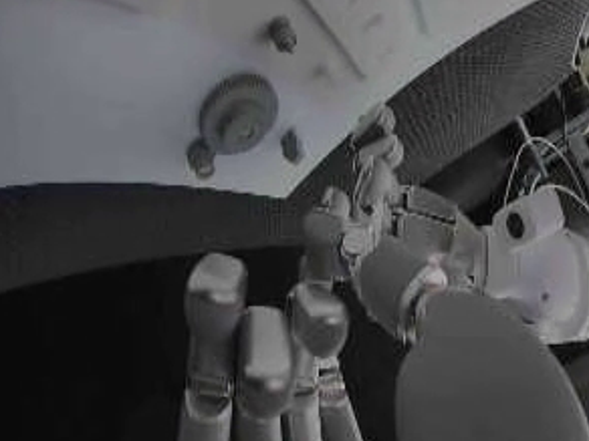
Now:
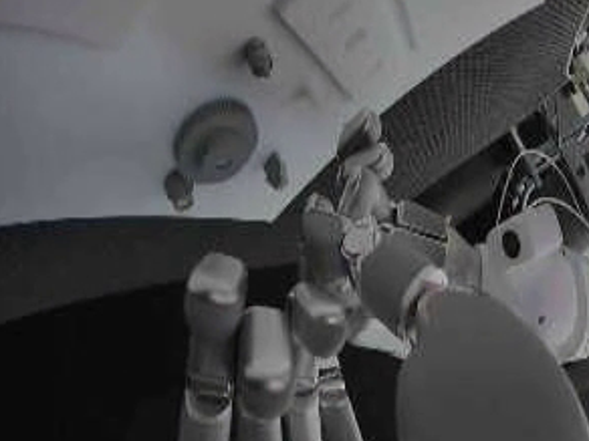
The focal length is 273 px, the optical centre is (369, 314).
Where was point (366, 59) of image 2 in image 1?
[381, 42]
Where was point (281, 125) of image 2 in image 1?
[300, 102]
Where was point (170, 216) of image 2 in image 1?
[191, 186]
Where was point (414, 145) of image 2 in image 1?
[425, 127]
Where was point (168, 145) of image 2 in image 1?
[193, 116]
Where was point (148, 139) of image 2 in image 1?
[175, 109]
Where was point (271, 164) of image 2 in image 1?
[288, 139]
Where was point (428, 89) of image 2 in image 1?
[438, 73]
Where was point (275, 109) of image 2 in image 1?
[295, 86]
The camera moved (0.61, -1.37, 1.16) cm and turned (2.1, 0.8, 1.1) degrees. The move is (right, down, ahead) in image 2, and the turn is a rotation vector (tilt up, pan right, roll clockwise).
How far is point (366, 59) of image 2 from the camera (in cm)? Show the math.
Match in image 1: (381, 42)
Lens distortion: too large to triangulate
Depth ≈ 17.3 cm
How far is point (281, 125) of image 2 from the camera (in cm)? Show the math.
Match in image 1: (300, 102)
Lens distortion: too large to triangulate
Depth ≈ 19.7 cm
